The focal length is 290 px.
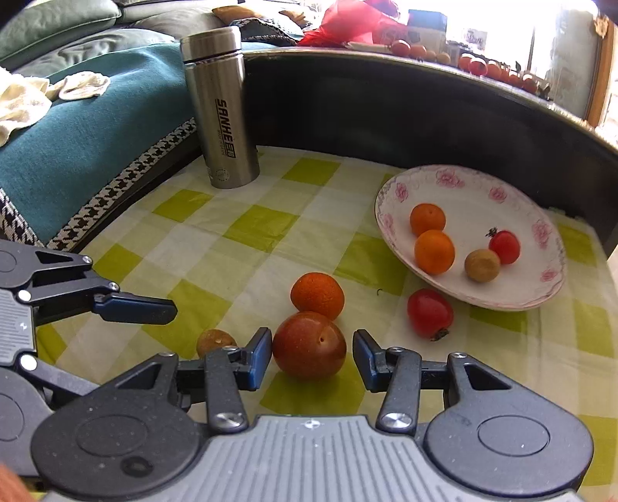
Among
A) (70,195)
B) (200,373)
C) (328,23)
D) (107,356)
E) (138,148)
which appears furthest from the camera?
(328,23)

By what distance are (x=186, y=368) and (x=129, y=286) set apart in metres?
0.18

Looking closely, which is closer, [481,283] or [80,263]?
[80,263]

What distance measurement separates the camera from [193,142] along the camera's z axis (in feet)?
1.28

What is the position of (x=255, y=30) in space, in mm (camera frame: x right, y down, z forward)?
(-142, -605, 536)

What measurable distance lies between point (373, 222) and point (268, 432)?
23.9cm

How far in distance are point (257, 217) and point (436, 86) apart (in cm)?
23.5

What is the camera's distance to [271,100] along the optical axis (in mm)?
331

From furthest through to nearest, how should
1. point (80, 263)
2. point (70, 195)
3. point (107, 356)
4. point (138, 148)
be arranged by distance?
point (138, 148) → point (70, 195) → point (107, 356) → point (80, 263)

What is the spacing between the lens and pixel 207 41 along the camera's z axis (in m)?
0.20

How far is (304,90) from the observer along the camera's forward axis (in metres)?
0.30

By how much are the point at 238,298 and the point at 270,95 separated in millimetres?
272

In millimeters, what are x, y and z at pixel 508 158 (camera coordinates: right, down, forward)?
(226, -127, 257)

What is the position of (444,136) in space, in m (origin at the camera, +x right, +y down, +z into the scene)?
(0.151, -0.150, 0.277)

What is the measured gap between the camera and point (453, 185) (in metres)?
0.27

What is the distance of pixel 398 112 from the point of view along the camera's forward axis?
28.1 cm

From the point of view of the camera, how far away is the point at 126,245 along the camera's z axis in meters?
0.26

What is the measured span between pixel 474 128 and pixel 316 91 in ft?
0.62

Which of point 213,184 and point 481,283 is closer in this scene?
point 481,283

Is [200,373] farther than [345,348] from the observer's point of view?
No

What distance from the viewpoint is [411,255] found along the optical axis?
0.22 meters

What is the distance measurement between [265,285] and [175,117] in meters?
0.30

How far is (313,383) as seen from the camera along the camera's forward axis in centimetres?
16.8
